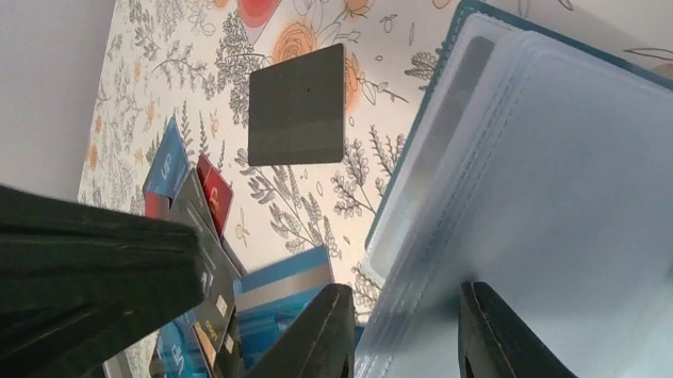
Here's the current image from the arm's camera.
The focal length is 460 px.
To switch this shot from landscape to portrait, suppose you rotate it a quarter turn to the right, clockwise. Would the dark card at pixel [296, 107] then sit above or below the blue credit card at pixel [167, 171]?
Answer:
Below.
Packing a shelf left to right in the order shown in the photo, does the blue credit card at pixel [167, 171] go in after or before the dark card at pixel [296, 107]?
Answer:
Before.
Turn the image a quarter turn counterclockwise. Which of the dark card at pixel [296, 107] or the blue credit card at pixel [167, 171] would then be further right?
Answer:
The blue credit card.
